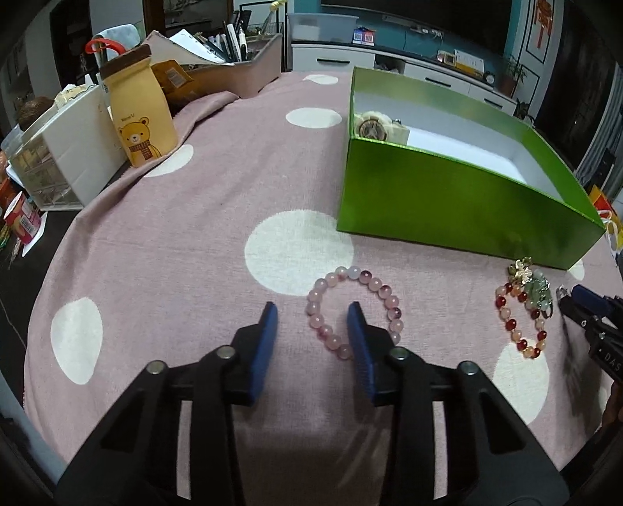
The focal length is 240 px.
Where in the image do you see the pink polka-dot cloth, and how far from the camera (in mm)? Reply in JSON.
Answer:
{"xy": [175, 241], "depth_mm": 157}

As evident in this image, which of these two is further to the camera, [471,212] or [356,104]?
[356,104]

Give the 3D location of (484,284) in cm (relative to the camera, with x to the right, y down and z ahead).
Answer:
(12.8, 2.8, 14.2)

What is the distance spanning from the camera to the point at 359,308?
0.11 m

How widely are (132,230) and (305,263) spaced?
15.0 centimetres

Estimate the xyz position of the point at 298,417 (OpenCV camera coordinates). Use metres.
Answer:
(-0.007, 0.085, 0.098)

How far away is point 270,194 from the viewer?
18.7 centimetres

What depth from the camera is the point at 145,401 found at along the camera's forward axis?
0.05 m

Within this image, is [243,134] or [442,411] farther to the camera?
[243,134]

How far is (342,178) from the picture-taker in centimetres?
20.1

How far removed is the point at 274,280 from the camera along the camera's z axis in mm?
143

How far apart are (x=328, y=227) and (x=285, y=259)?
0.04 meters

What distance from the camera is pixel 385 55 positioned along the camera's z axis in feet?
4.28

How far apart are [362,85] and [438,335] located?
0.910 feet

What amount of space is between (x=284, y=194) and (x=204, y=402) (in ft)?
0.53

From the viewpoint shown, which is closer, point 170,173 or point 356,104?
point 170,173

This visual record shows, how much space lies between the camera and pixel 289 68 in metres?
1.44

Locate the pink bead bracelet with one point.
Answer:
(391, 302)

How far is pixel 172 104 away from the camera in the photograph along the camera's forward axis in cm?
28.3
